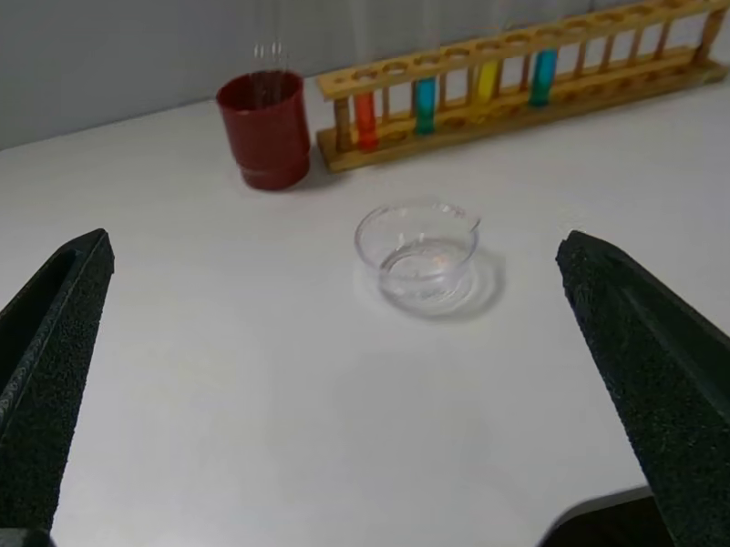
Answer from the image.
Please report the distance between the lens and the spot at (70, 224). Report lengths in cm. Tell me briefly.
Answer: Approximately 54.3 centimeters.
Does the spot at (289, 171) or the spot at (189, 94) sit farther from the camera? Tell me briefly.
Answer: It's the spot at (189, 94).
Check if the spot at (97, 258) is closer to camera than the spot at (49, 436).
Answer: no
Along the optical axis, what's the offset from the spot at (686, 278) to the spot at (651, 95) (cm)? Tell me briefly.
Answer: The spot at (651, 95) is 17.2 centimeters farther back.
Work out how far the spot at (189, 94) is from the spot at (651, 95). Report lengths in cm. Tell me briefly.
Answer: Estimated: 50.7 centimeters.
